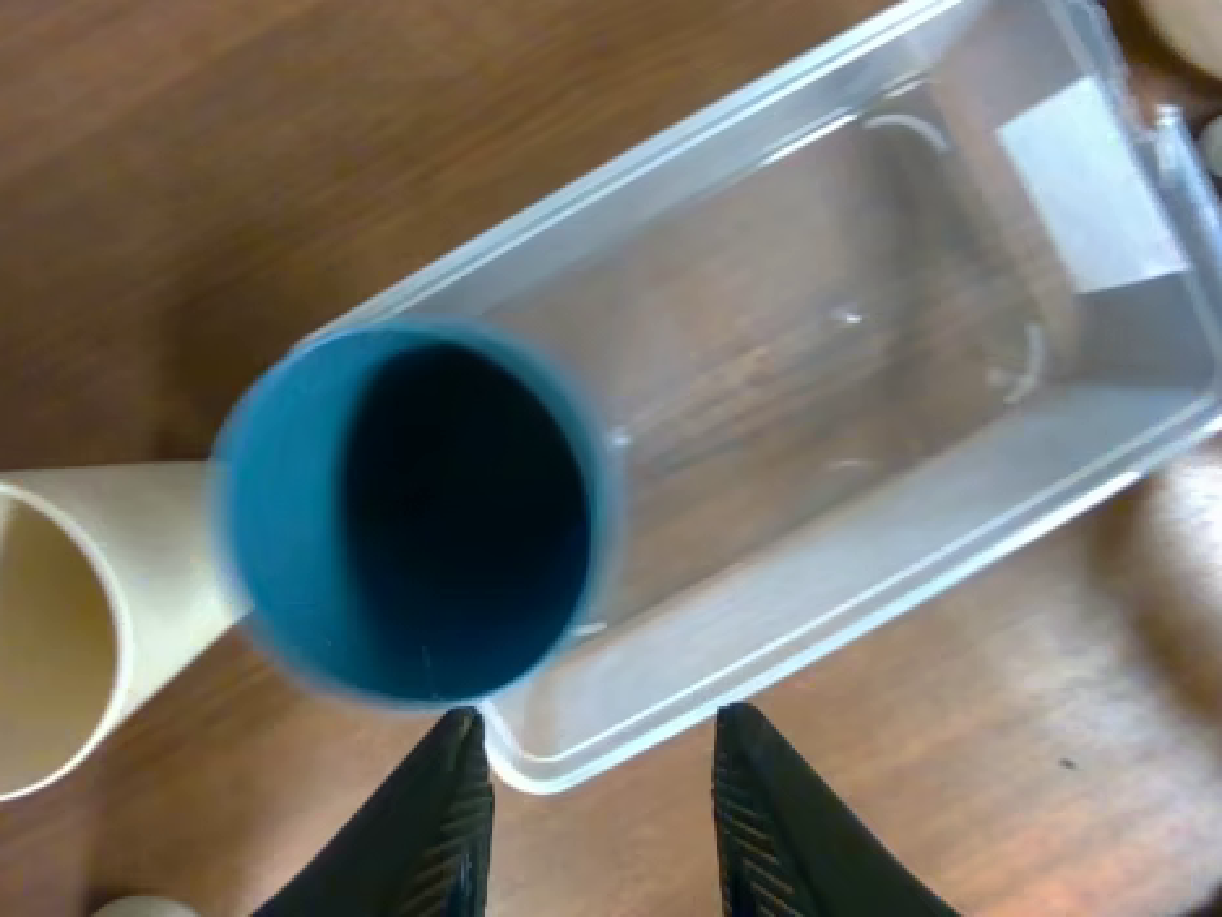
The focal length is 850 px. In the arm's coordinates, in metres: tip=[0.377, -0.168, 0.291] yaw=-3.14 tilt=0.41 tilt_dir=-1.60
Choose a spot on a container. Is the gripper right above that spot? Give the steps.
Container: at (881, 295)
Spot straight below the gripper: (598, 493)
Gap right in the image ≈ 0.130 m
Gap up in the image ≈ 0.094 m
Image right, in the arm's axes = (cos(yaw), sin(yaw)) = (cos(-3.14), sin(-3.14)) = (-1.000, -0.002)
Image up, in the arm's axes = (-sin(yaw), cos(yaw)) = (0.002, -1.000)
Move = gap right × image right + gap up × image up = 0.130 × (-1.000, -0.002) + 0.094 × (0.002, -1.000) = (-0.130, -0.094) m
New position = tip + move = (0.377, -0.168) + (-0.130, -0.094) = (0.247, -0.262) m
Length of the move = √((-0.130)² + (-0.094)²) = 0.160 m
Lined up (within 0.02 m)? 0.160 ≥ 0.02, so no
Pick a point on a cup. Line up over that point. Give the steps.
Cup: at (1, 595)
Spot straight below the gripper: (598, 493)
Gap right in the image ≈ -0.213 m
Gap up in the image ≈ -0.029 m
Image right, in the arm's axes = (cos(yaw), sin(yaw)) = (cos(-3.14), sin(-3.14)) = (-1.000, -0.002)
Image up, in the arm's axes = (-sin(yaw), cos(yaw)) = (0.002, -1.000)
Move = gap right × image right + gap up × image up = -0.213 × (-1.000, -0.002) + (-0.029) × (0.002, -1.000) = (0.213, 0.029) m
New position = tip + move = (0.377, -0.168) + (0.213, 0.029) = (0.590, -0.139) m
Length of the move = √(0.213² + 0.029²) = 0.215 m
Lined up before the move (within 0.02 m)? 0.215 ≥ 0.02, so no
